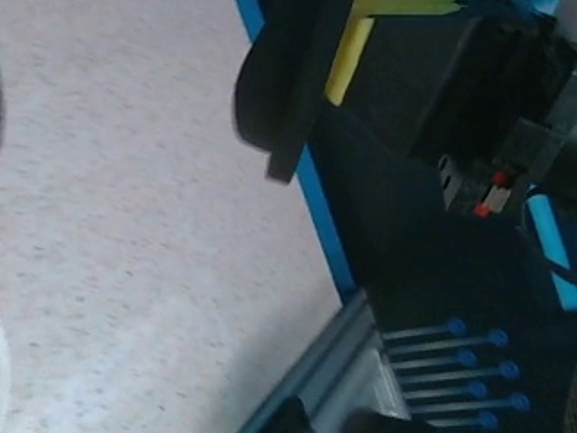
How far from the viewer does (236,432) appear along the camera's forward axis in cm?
55.4

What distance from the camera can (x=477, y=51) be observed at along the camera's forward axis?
9.76 inches

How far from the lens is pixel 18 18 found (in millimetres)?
437

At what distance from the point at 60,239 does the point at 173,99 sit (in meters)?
0.184

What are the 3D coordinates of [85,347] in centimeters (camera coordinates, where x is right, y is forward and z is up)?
(-12.6, 43.5, -8.1)

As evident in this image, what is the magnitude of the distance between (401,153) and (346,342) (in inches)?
19.92

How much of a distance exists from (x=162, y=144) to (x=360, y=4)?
0.313m

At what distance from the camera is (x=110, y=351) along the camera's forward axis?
0.455 m

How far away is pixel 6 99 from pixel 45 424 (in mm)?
194

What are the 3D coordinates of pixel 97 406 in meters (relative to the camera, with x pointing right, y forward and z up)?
(-0.118, 0.435, -0.116)

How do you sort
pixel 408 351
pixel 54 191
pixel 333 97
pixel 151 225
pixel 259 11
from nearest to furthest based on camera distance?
pixel 333 97, pixel 54 191, pixel 151 225, pixel 259 11, pixel 408 351

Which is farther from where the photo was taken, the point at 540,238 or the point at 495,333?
the point at 495,333

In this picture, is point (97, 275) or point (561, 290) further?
point (561, 290)

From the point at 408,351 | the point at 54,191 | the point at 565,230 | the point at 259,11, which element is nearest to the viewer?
the point at 54,191

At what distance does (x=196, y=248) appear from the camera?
0.558 meters

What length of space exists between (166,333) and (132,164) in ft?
0.408

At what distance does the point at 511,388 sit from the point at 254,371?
0.328m

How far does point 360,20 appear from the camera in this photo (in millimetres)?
245

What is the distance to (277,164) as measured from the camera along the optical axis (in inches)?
8.79

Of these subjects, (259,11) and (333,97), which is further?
(259,11)

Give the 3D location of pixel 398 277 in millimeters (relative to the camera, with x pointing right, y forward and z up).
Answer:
(119, 798, -65)

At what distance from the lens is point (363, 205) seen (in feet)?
2.587

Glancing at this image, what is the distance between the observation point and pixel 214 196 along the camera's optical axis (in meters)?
0.596
